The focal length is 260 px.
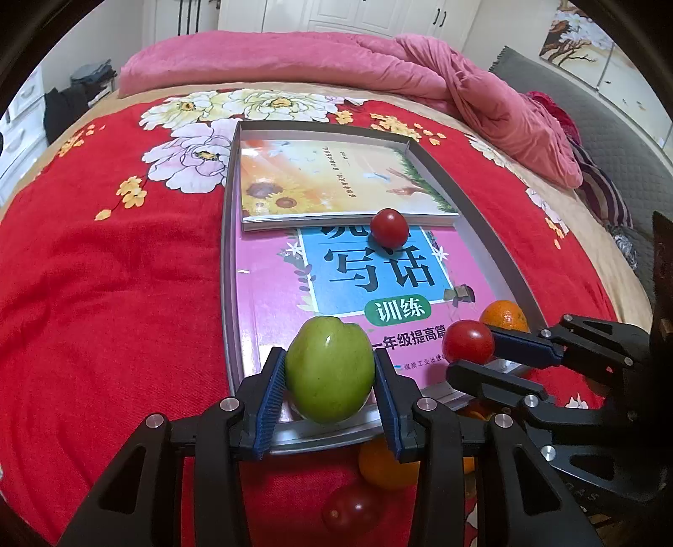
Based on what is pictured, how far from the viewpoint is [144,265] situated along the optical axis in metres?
0.152

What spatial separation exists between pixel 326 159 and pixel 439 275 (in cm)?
16.2

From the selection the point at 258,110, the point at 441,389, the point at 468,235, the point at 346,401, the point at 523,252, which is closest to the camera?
the point at 346,401

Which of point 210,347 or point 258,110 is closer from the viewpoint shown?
point 210,347

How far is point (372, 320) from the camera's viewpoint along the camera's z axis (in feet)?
0.531

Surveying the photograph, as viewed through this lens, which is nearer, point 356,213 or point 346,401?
point 346,401

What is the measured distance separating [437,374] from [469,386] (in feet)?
0.137

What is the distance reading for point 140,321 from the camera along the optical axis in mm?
132

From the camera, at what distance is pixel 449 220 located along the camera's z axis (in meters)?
0.235

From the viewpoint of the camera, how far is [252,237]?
0.586 feet

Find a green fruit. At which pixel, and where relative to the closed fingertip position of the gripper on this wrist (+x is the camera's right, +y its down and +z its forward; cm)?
[330,370], offset (0.0, -0.3, -3.4)

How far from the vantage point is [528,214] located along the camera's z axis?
0.299m

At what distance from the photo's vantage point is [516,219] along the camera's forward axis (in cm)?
28.3

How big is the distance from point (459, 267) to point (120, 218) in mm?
293

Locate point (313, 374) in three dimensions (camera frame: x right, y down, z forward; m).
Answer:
(-0.007, 0.033, 0.096)

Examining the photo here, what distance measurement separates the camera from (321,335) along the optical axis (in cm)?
10.2

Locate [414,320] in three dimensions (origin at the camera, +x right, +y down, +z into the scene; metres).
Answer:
(0.056, 0.022, 0.168)

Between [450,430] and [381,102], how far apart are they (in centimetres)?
50.7

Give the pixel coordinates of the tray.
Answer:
(227,269)

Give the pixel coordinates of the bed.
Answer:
(105, 274)
